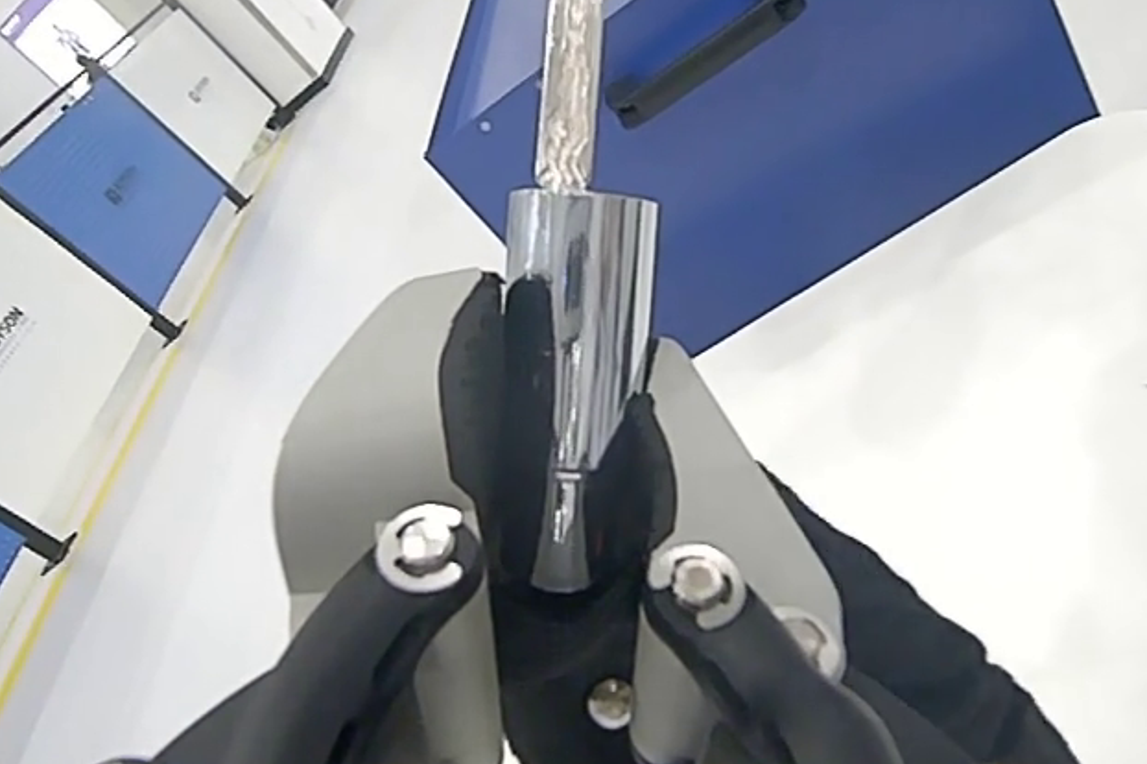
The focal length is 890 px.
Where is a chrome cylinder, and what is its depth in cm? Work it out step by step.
Position in the image: (583, 246)
Opposite edges: (581, 192), (581, 587)
Span in the image = 587 - 192 = 395 px
Actual span ≈ 4.9 cm
Distance = focal length × actual span / span in the image = 890 × 4.9 / 395 = 11.0 cm
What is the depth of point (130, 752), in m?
2.02
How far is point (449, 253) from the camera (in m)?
2.76
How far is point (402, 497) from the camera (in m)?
0.09
